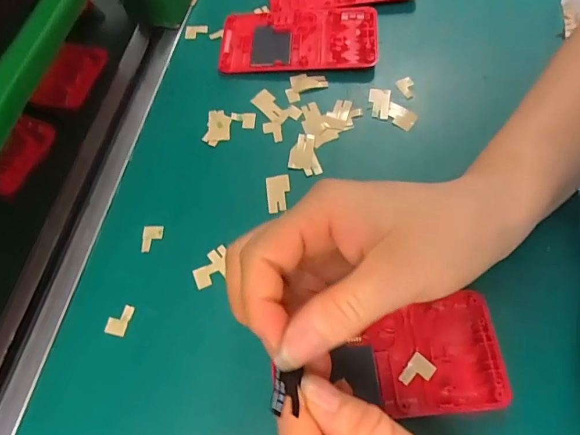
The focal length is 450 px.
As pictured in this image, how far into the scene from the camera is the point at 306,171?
1.010 ft

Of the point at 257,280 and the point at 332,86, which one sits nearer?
the point at 257,280

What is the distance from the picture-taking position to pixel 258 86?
343 mm

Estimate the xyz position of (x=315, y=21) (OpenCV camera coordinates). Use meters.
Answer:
(0.021, -0.158, 0.360)

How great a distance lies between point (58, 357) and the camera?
0.261 m

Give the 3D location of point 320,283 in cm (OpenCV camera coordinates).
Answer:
(1.5, 3.2, 21.8)

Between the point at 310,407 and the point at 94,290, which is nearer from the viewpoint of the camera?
the point at 310,407

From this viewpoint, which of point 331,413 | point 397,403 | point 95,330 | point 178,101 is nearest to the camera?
point 331,413

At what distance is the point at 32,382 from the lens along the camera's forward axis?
0.257m

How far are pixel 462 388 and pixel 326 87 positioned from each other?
224mm

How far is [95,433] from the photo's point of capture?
0.807ft

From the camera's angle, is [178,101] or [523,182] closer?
[523,182]

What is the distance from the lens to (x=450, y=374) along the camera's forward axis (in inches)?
9.45

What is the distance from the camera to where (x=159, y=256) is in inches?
11.32

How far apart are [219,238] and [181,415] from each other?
0.106 m

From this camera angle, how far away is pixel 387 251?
168mm

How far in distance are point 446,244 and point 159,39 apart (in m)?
0.313

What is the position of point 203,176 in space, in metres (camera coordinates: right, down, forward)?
(-0.060, -0.028, 0.309)

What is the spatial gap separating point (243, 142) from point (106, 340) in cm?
15.9

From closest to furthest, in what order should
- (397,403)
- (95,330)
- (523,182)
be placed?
1. (523,182)
2. (397,403)
3. (95,330)

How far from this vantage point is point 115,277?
28.1cm

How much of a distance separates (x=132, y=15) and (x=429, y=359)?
345 mm

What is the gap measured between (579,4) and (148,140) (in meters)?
0.639
